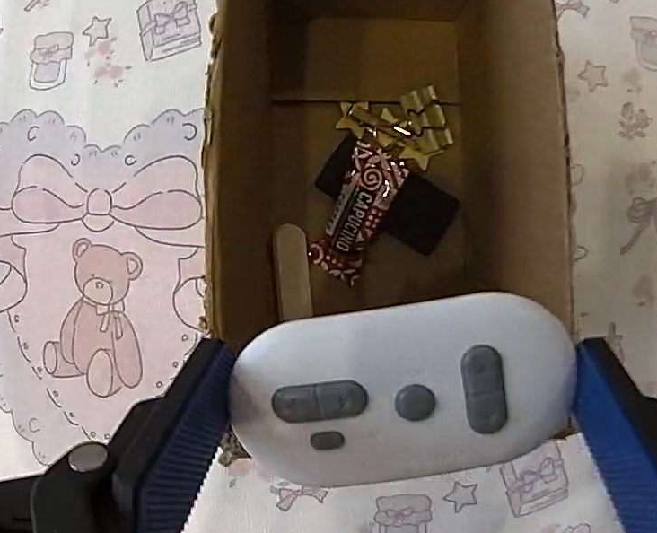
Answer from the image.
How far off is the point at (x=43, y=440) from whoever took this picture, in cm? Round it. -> Depth: 29 centimeters.
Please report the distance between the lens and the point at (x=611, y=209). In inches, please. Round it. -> The depth is 11 inches.
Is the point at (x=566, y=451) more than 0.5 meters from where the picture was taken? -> No
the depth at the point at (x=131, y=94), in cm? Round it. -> About 29 centimeters from the camera.
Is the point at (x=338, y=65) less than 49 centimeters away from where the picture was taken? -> Yes
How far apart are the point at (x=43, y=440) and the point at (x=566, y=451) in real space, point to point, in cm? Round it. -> approx 30 centimeters
